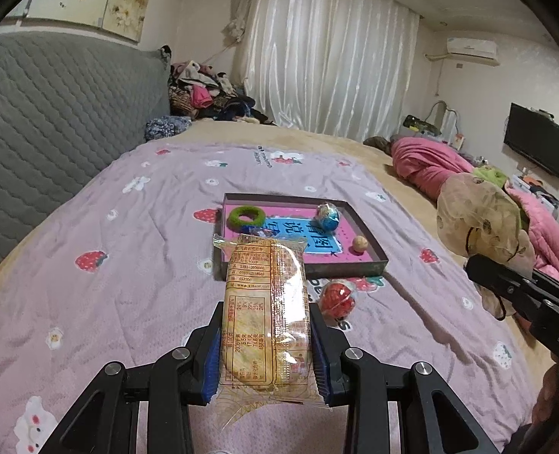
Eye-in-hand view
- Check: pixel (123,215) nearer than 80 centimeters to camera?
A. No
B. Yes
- B
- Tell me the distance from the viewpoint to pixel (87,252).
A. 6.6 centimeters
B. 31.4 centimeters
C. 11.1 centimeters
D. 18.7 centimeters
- B
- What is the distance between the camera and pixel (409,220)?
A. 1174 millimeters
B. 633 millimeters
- B
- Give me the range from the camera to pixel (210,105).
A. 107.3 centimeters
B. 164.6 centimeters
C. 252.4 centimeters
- B
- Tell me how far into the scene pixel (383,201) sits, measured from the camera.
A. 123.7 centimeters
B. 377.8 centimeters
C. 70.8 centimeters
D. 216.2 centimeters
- C
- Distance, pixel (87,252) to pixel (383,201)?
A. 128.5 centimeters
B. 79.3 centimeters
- B
